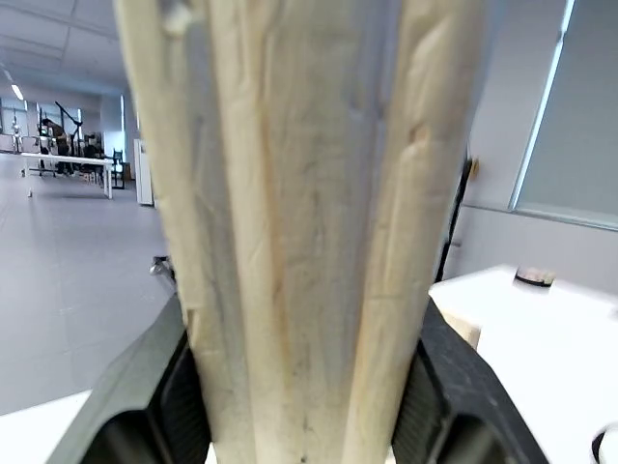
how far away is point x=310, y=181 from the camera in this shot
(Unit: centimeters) The depth is 5.4 cm.
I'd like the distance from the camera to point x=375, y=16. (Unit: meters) About 0.046 m from the camera.
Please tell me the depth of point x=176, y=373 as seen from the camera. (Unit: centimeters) I'd say 5.9 cm.
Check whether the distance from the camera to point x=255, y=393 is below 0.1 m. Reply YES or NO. YES.
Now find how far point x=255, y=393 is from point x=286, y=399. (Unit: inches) Around 0.3 in, point to point.
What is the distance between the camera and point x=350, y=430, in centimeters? Estimated at 6.9 cm.
